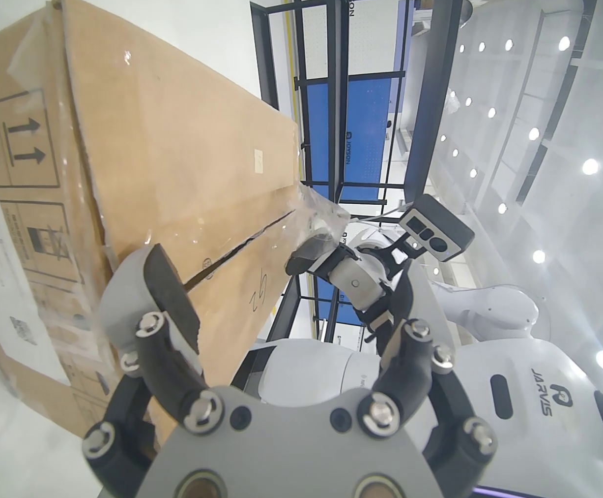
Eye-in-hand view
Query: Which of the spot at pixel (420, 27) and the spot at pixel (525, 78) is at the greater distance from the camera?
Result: My answer is the spot at pixel (525, 78).
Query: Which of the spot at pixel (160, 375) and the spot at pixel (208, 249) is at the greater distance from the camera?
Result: My answer is the spot at pixel (208, 249).
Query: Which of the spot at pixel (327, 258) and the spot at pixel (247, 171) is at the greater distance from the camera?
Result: My answer is the spot at pixel (327, 258).
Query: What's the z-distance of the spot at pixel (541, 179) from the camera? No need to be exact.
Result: 384 centimetres, roughly.
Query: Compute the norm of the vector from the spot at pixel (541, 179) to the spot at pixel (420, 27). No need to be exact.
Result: My estimate is 319 centimetres.
